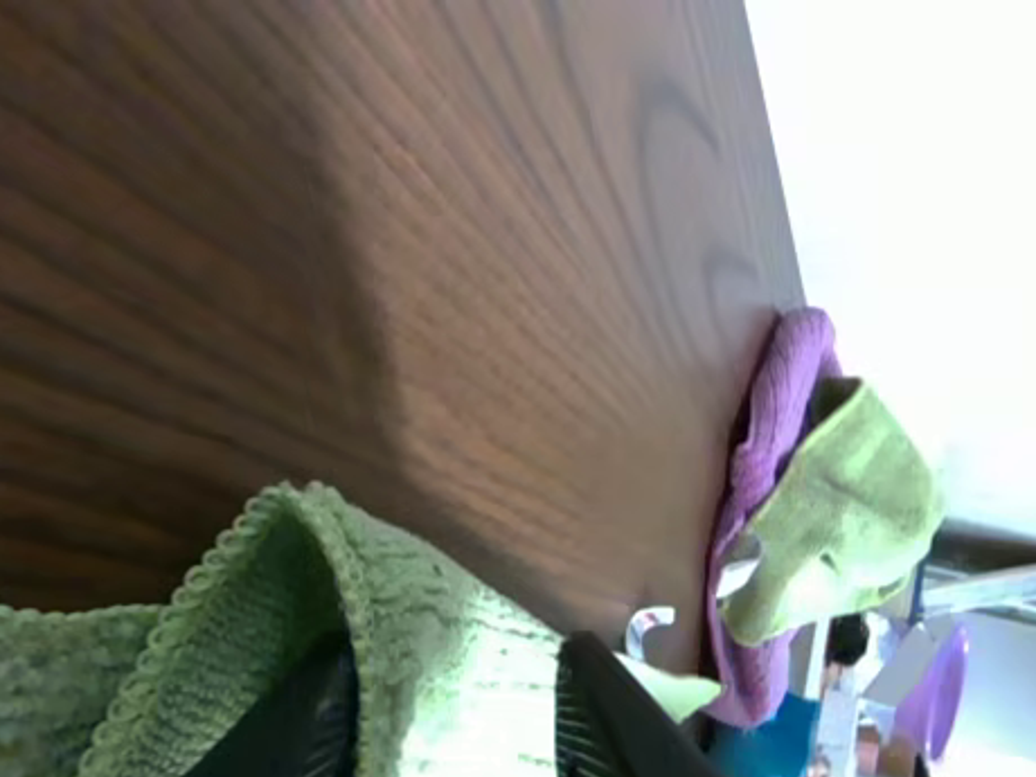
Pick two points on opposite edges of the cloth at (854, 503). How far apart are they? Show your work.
Physical size: about 13.7 cm
Edges: (792, 628), (895, 422)
Size in pixels = sqrt((895 - 792)^2 + (628 - 422)^2) = 230 px
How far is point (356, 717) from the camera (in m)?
0.09
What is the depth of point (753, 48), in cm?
32.0
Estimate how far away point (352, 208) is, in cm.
12.0
